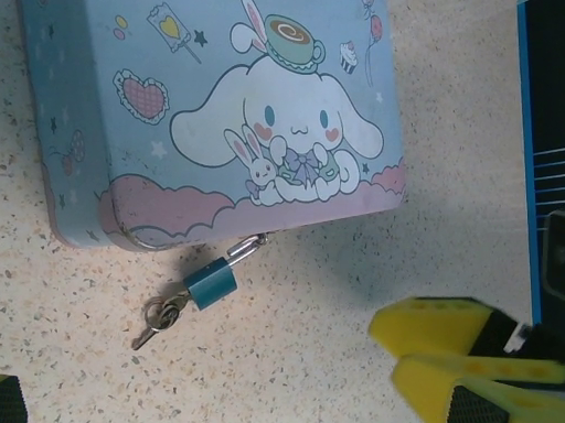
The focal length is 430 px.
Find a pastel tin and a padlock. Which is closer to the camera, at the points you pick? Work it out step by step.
Pastel tin: pixel (203, 88), depth ~ 15.4 cm
Padlock: pixel (209, 283), depth ~ 22.3 cm
Comparison: 15.4 < 22.3
Closer to the camera: pastel tin
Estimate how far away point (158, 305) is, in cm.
22.3
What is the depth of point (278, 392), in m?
0.27
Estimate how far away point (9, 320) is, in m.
0.18
